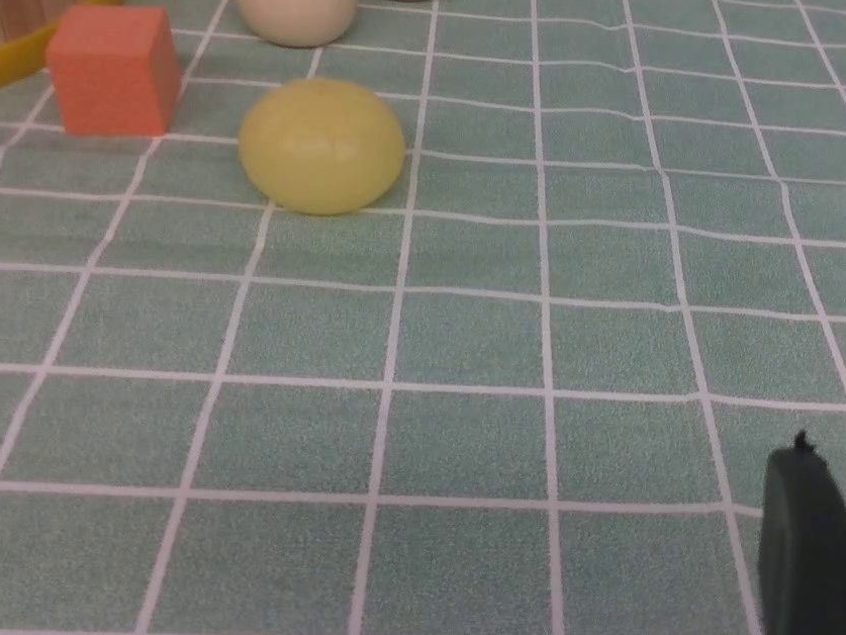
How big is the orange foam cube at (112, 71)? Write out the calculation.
Physical size ≈ 4.8 cm
Edge pixels: (112, 135), (114, 5)
Size in the image = √((114 − 112)² + (135 − 5)²) = 130 px
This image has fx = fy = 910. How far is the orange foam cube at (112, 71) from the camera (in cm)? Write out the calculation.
Depth = focal length × physical size / size in the image = 910 × 4.8 / 130 = 33.6 cm
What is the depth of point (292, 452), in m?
0.25
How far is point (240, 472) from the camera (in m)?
0.24
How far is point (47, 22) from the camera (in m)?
0.37
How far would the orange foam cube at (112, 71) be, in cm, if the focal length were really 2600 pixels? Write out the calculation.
Depth = focal length × physical size / size in the image = 2600 × 4.8 / 130 = 96.0 cm
